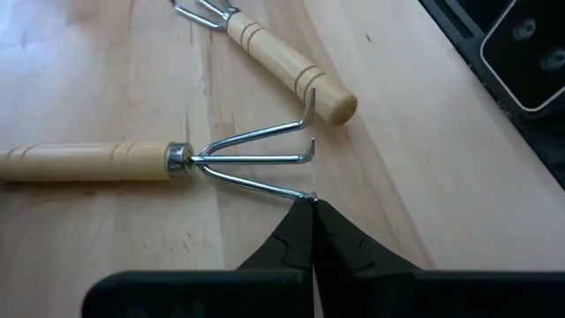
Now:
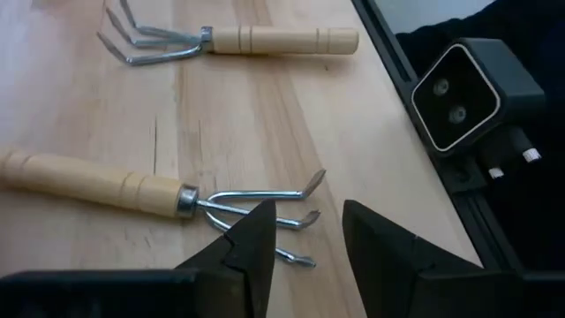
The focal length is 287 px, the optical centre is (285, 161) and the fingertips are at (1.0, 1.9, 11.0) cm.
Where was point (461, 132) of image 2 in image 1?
[560, 82]
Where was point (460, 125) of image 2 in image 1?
[558, 73]
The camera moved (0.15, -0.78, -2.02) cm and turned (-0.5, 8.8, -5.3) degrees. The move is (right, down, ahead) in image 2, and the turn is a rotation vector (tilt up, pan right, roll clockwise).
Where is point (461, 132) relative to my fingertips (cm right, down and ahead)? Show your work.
In image 1: (560, 82)
Lens distortion: small
Corrected for the turn = (560, 82) rotated by (0.5, -8.8, 5.3) degrees = (491, 110)
Shift in x = 491 - 461 = 30 px
Pixels from centre = 491 - 285 = 206 px
Depth = (focal length × move right - pixels from centre × move ahead) / shift = (287 × 0.15 - 206 × (-2.02)) / 30 = (43.05 - (-416.12)) / 30 = 459.17 / 30 = 15.3 cm
Right of the camera = (x - centre x) × depth / focal length = (461 - 285) × 15.3 / 287 = 9.4 cm
Down from the camera = (y - centre y) × depth / focal length = (132 - 161) × 15.3 / 287 = -1.5 cm
Offset = (right, down, depth) - fingertips = (9.4, -1.5, 15.3) - (1.0, 1.9, 11.0) = (8.4, -3.4, 4.3) cm
If I closed now, would that point be between the fingertips? no
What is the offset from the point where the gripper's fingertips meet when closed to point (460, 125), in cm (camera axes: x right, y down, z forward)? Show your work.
In image 1: (558, 73)
Lens distortion: small
Corrected for the turn = (558, 73) rotated by (0.5, -8.8, 5.3) degrees = (491, 102)
Shift in x = 491 - 460 = 31 px
Pixels from centre = 491 - 285 = 206 px
Depth = (focal length × move right - pixels from centre × move ahead) / shift = (287 × 0.15 - 206 × (-2.02)) / 31 = (43.05 - (-416.12)) / 31 = 459.17 / 31 = 14.8 cm
Right of the camera = (x - centre x) × depth / focal length = (460 - 285) × 14.8 / 287 = 9.0 cm
Down from the camera = (y - centre y) × depth / focal length = (125 - 161) × 14.8 / 287 = -1.9 cm
Offset = (right, down, depth) - fingertips = (9.0, -1.9, 14.8) - (1.0, 1.9, 11.0) = (8.0, -3.8, 3.8) cm
If I closed now, would that point be between the fingertips? no
